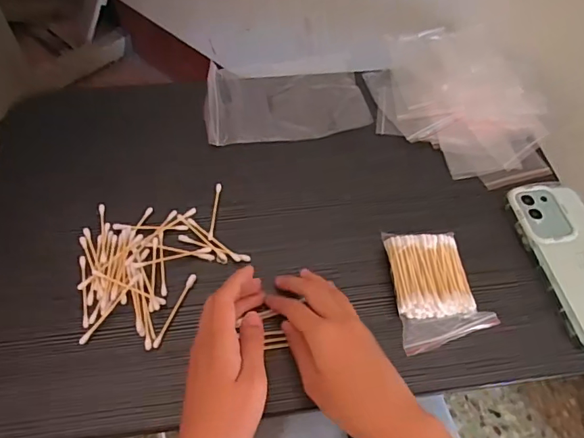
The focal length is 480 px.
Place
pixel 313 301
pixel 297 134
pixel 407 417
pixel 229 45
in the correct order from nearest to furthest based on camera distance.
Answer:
pixel 407 417 < pixel 313 301 < pixel 297 134 < pixel 229 45

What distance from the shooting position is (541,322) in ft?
1.370

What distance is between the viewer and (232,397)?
31.6 cm

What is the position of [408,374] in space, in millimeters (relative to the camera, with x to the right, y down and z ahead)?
(100, 133, 411)

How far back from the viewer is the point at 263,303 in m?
0.411

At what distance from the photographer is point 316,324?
0.354 m

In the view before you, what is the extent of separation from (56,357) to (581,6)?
0.641m

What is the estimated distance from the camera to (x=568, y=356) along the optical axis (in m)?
0.407

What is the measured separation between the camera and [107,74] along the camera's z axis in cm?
129.3

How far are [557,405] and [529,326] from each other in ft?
1.862

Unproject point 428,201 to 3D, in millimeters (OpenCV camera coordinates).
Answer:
(140, -18, 491)

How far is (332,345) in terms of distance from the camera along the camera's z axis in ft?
1.113

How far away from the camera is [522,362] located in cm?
40.6

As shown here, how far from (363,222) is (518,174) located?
7.02 inches

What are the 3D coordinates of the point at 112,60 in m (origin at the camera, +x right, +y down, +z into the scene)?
(-0.484, -0.428, 1.291)

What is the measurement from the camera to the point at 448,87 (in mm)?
545

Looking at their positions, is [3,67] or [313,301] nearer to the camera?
[313,301]

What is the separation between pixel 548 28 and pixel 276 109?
0.339 m

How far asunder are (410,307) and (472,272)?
0.301 feet

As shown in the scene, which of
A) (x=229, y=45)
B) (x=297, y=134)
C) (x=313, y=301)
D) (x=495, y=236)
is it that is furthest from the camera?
(x=229, y=45)

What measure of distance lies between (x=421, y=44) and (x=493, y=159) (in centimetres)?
17.7

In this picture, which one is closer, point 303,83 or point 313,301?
point 313,301

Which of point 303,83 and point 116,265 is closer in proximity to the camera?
point 116,265
